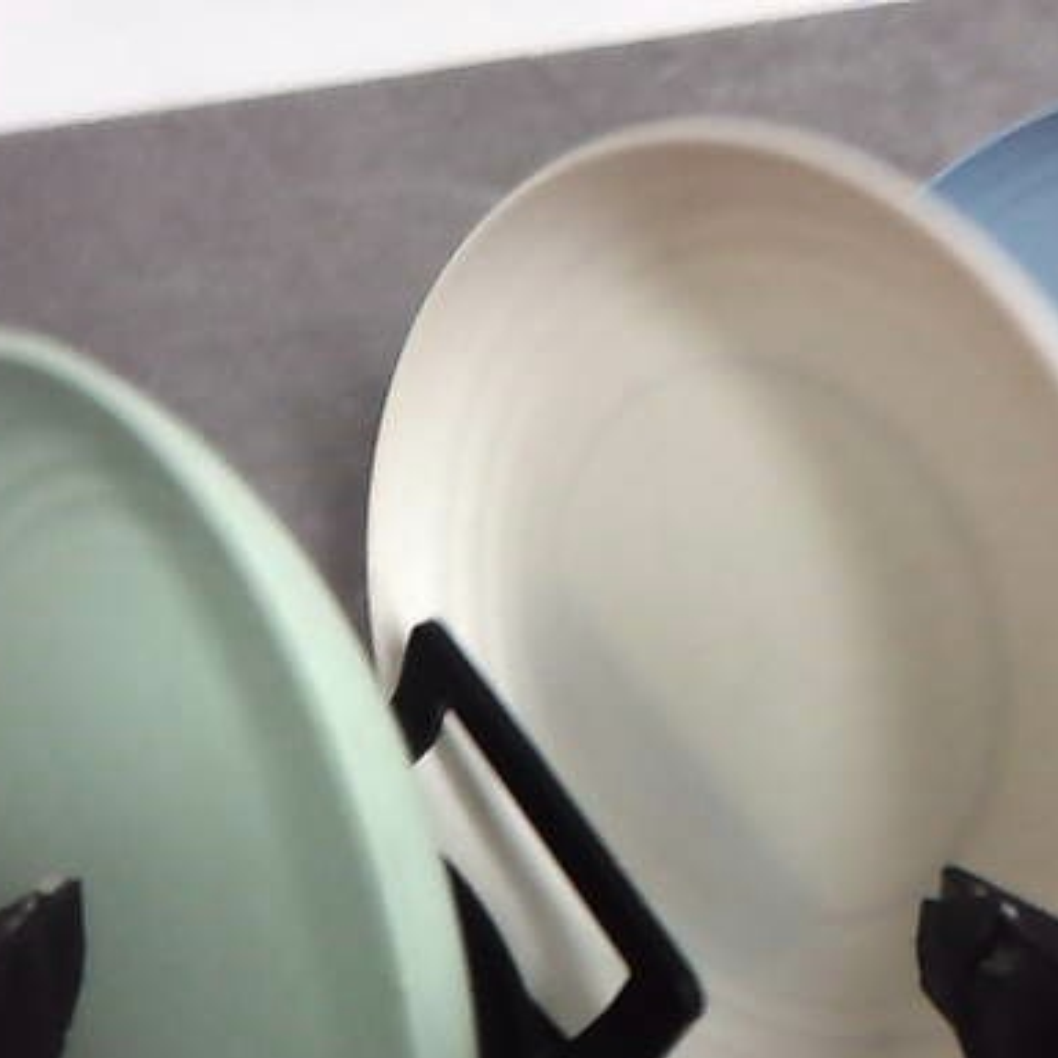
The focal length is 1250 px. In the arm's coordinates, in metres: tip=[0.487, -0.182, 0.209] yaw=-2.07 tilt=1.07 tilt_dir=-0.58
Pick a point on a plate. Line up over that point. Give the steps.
Plate: pixel (781, 511)
Where the gripper would land: (489, 986)
Error right in the image ≈ 0.064 m
Error up in the image ≈ 0.126 m
Image right, in the arm's axes = (cos(yaw), sin(yaw)) = (cos(-2.07), sin(-2.07)) = (-0.479, -0.878)
Image up, in the arm's axes = (-sin(yaw), cos(yaw)) = (0.878, -0.479)
Move = error right * image right + error up * image up = 0.064 * (-0.479, -0.878) + 0.126 * (0.878, -0.479) = (0.080, -0.117) m
Goal = tip + move = (0.487, -0.182) + (0.080, -0.117) = (0.567, -0.299) m
Length of the move = sqrt(0.080^2 + (-0.117)^2) = 0.142 m
Lined up to begin with (within 0.02 m)? 0.142 >= 0.02, so no
